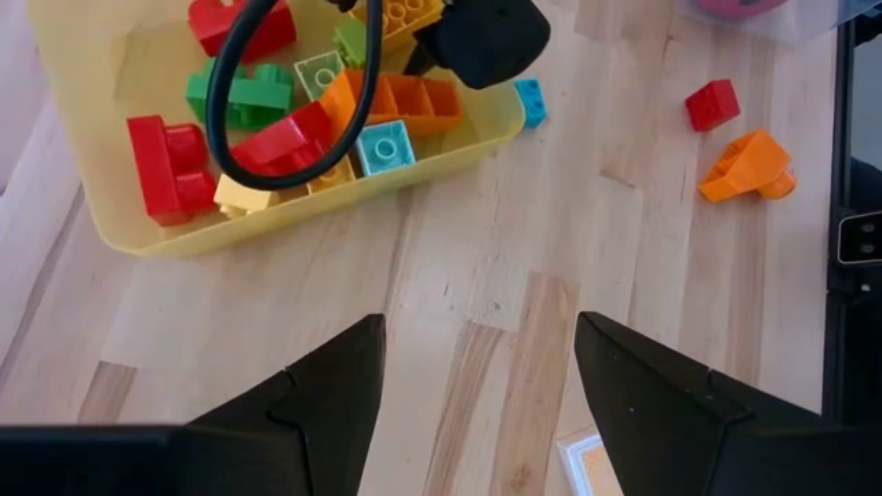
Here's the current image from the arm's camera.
> Sideways bump of the little red block located at (x=711, y=105) with the gripper: trailing edge is right or left, camera view?
left
> From the camera's spot, on which side of the small blue block located at (x=383, y=146) should I tell someone to look for the little red block located at (x=711, y=105), left or right?
right
> Would the test x > width / 2 evaluate to true for the yellow bin located at (x=124, y=55)?
no
